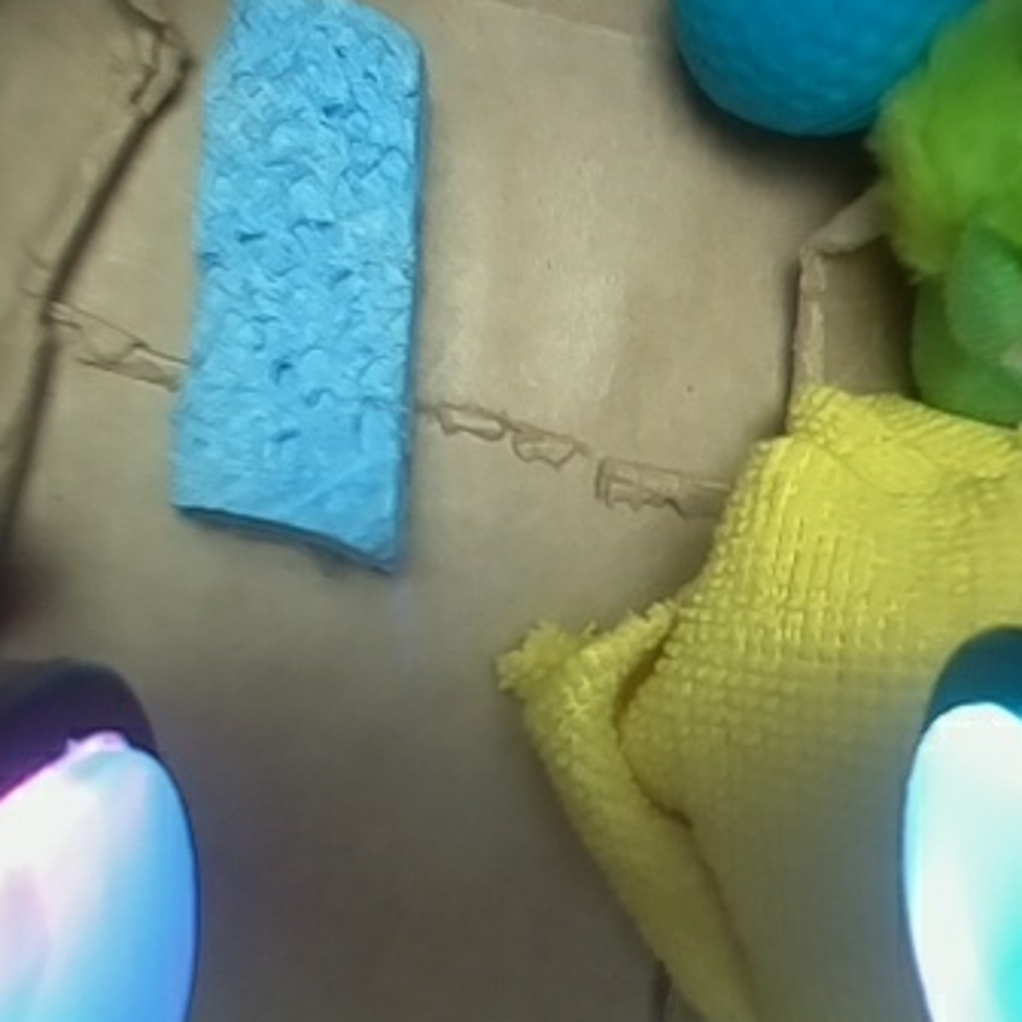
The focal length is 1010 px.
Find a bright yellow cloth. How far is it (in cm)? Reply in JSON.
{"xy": [728, 734], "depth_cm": 10.3}
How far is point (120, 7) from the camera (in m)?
0.136
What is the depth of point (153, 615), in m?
0.132
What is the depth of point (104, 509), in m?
0.132
